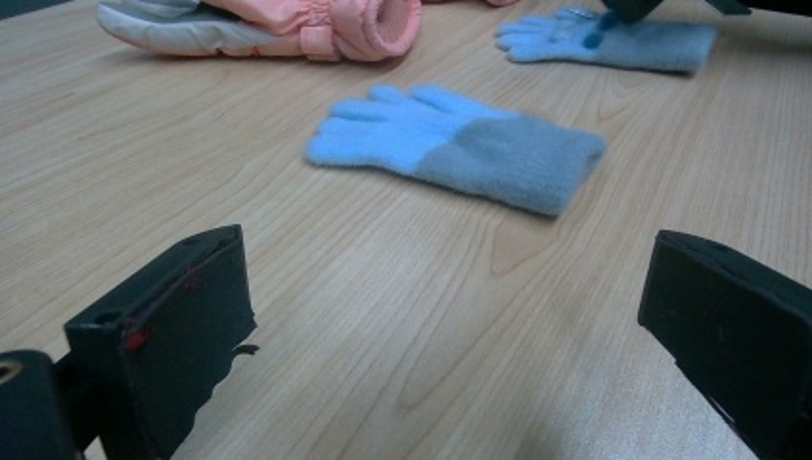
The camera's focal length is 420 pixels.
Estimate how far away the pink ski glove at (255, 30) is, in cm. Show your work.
True span ~ 20.3 cm
Edge pixels: (108, 30), (416, 30)
Span in pixels = 416 - 108 = 308 px
Depth = focal length * true span / span in pixels = 420 * 20.3 / 308 = 27.7 cm
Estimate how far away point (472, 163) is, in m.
0.182
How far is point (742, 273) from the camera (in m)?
0.066
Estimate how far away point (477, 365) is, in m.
0.129
